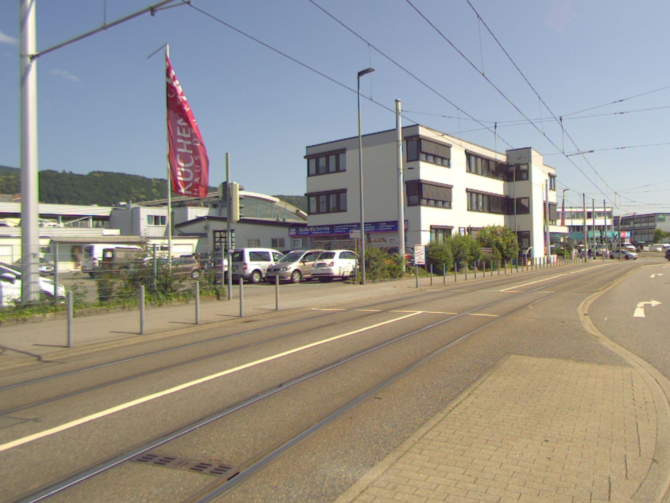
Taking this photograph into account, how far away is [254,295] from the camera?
52.6 ft

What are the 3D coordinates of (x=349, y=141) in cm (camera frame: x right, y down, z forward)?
(130, -934, 4340)

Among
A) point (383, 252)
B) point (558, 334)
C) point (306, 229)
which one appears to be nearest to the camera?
point (558, 334)

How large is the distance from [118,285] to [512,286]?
13158 mm

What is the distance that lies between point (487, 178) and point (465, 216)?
251 inches

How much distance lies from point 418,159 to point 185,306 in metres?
28.6

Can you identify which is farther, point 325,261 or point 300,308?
point 325,261

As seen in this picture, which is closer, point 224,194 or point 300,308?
point 300,308

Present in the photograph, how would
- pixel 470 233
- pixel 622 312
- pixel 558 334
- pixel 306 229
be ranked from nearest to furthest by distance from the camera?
1. pixel 558 334
2. pixel 622 312
3. pixel 470 233
4. pixel 306 229

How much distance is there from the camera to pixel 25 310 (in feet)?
37.1

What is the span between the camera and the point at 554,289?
16.3m

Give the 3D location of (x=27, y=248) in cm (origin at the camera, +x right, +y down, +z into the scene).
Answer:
(-654, -7, 1150)

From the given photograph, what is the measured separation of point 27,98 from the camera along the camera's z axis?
1151cm

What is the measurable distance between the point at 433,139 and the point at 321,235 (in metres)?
14.5

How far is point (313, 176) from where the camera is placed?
152 feet

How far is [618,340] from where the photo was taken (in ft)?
25.9

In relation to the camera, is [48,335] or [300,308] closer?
[48,335]

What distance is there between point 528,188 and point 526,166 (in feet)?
7.63

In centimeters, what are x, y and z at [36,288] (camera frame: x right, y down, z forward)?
(-649, 76, 1172)

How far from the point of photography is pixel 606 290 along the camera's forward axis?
16.7 m

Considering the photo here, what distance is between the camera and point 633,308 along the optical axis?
38.6ft

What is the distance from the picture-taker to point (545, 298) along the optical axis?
45.7ft

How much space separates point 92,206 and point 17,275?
72.8 meters
